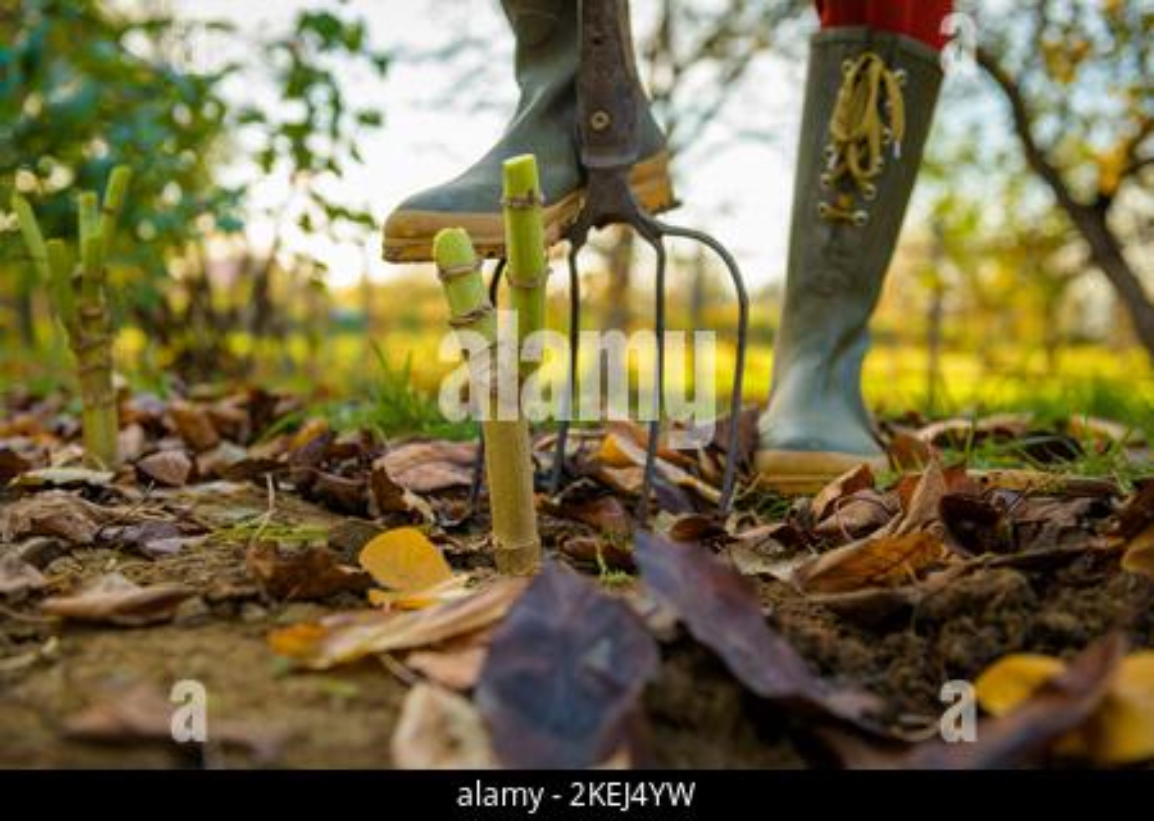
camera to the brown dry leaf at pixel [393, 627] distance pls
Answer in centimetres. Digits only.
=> 86.2
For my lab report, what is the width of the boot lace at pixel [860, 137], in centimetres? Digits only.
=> 6.0
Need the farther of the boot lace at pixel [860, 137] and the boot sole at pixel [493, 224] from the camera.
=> boot lace
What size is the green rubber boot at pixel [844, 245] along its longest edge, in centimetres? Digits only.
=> 38.0
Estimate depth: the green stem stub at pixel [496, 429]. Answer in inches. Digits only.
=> 38.5
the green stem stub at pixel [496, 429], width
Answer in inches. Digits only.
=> 1.0
